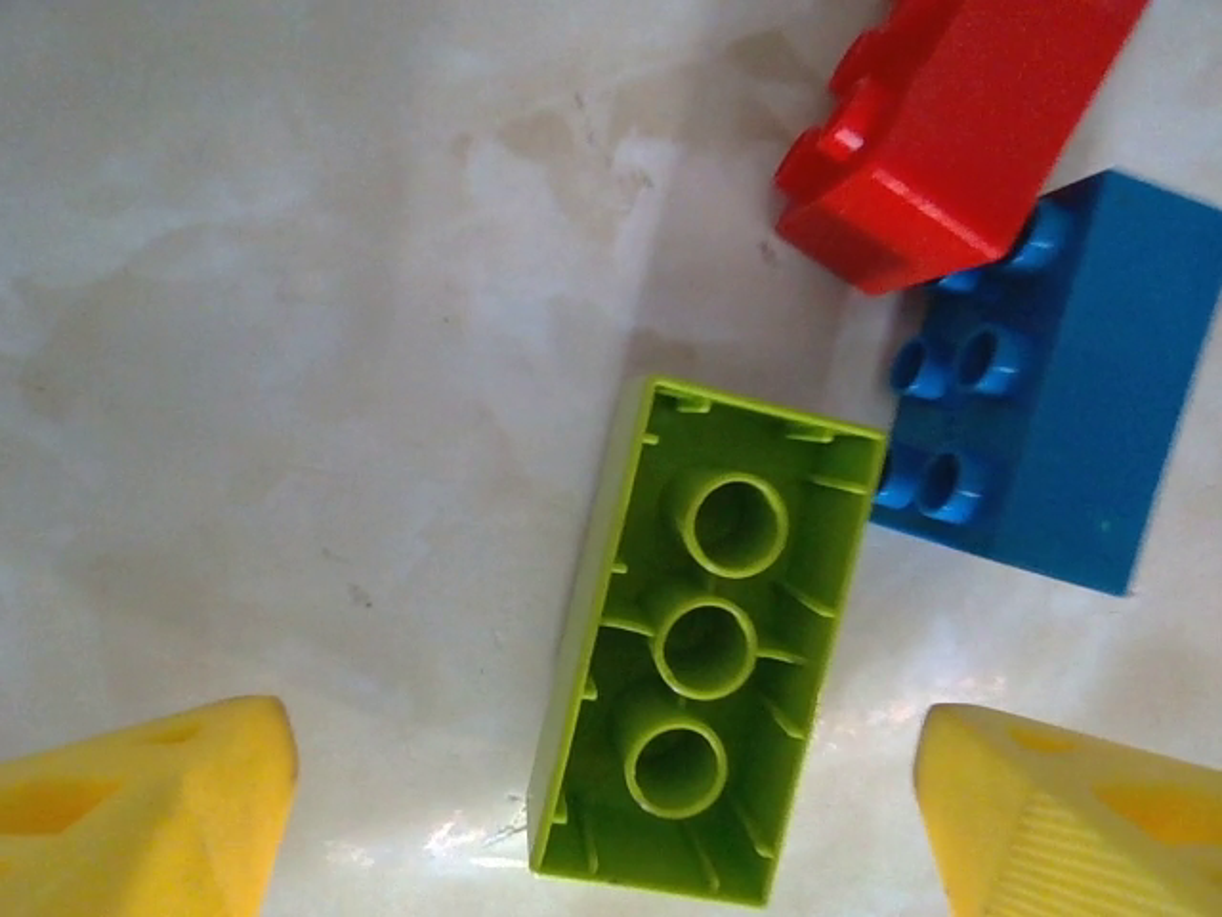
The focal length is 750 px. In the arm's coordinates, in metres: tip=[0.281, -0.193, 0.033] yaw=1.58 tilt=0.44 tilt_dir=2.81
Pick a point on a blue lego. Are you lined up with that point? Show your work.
Blue lego: at (1041, 411)
Going straight down, the gripper lands at: (597, 721)
Offset right in the image: about 0.049 m
Offset up in the image: about 0.041 m
Image right, in the arm's axes = (cos(yaw), sin(yaw)) = (cos(1.58), sin(1.58)) = (-0.009, 1.000)
Image up, in the arm's axes = (-sin(yaw), cos(yaw)) = (-1.000, -0.009)
Move = offset right * image right + offset up * image up = 0.049 * (-0.009, 1.000) + 0.041 * (-1.000, -0.009) = (-0.041, 0.049) m
New position = tip + move = (0.281, -0.193) + (-0.041, 0.049) = (0.240, -0.144) m
Length of the move = sqrt((-0.041)^2 + 0.049^2) = 0.064 m
Lined up (within 0.02 m)? 0.064 >= 0.02, so no
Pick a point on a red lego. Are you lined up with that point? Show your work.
Red lego: at (955, 125)
Going straight down, the gripper lands at: (597, 721)
Offset right in the image: about 0.038 m
Offset up in the image: about 0.073 m
Image right, in the arm's axes = (cos(yaw), sin(yaw)) = (cos(1.58), sin(1.58)) = (-0.009, 1.000)
Image up, in the arm's axes = (-sin(yaw), cos(yaw)) = (-1.000, -0.009)
Move = offset right * image right + offset up * image up = 0.038 * (-0.009, 1.000) + 0.073 * (-1.000, -0.009) = (-0.073, 0.037) m
New position = tip + move = (0.281, -0.193) + (-0.073, 0.037) = (0.208, -0.156) m
Length of the move = sqrt((-0.073)^2 + 0.037^2) = 0.082 m
Lined up (within 0.02 m)? 0.082 >= 0.02, so no
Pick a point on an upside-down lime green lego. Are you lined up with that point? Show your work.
Upside-down lime green lego: at (707, 650)
Going straight down, the gripper lands at: (597, 721)
Offset right in the image: about 0.015 m
Offset up in the image: about 0.009 m
Image right, in the arm's axes = (cos(yaw), sin(yaw)) = (cos(1.58), sin(1.58)) = (-0.009, 1.000)
Image up, in the arm's axes = (-sin(yaw), cos(yaw)) = (-1.000, -0.009)
Move = offset right * image right + offset up * image up = 0.015 * (-0.009, 1.000) + 0.009 * (-1.000, -0.009) = (-0.009, 0.015) m
New position = tip + move = (0.281, -0.193) + (-0.009, 0.015) = (0.272, -0.178) m
Length of the move = sqrt((-0.009)^2 + 0.015^2) = 0.017 m
Lined up (within 0.02 m)? 0.017 < 0.02, so yes
